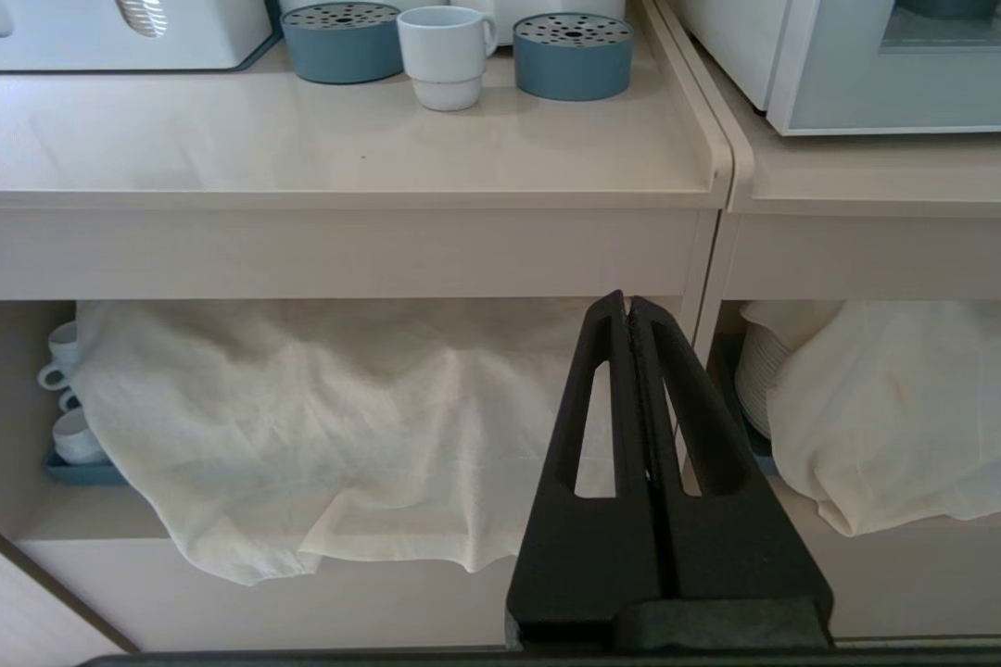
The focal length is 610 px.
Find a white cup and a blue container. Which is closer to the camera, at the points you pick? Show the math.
White cup: at (78, 447), depth ≈ 78.1 cm
Blue container: at (572, 47), depth ≈ 54.3 cm
Comparison: 54.3 < 78.1
Closer to the camera: blue container
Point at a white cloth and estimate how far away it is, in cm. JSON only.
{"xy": [321, 427], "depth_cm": 74.2}
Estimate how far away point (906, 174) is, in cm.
47.9
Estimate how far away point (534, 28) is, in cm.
58.0
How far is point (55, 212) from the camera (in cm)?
43.8
